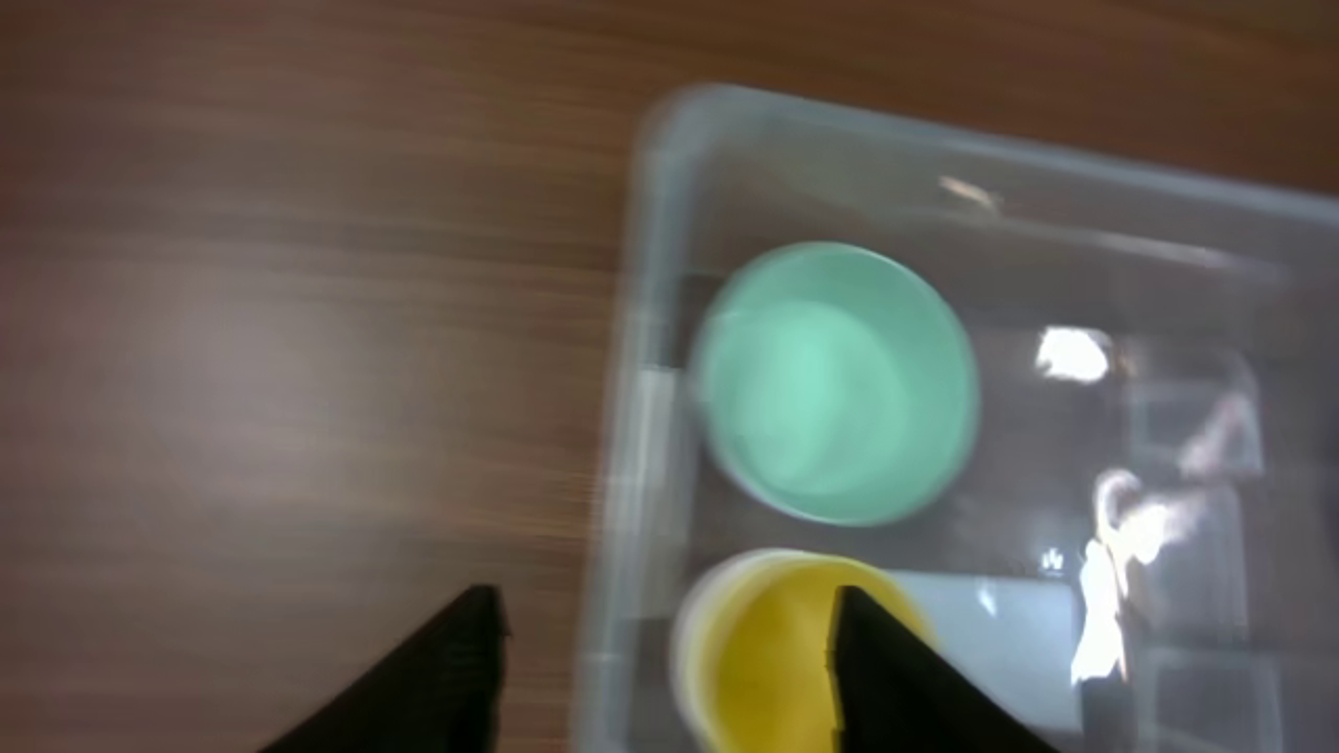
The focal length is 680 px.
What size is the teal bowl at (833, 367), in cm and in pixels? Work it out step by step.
Actual size ≈ 12.2 cm
Edge pixels: (695, 383), (978, 383)
Apparent size = 978 - 695 = 283 px
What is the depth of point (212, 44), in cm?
34.9
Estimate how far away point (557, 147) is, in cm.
36.3
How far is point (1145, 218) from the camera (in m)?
0.271
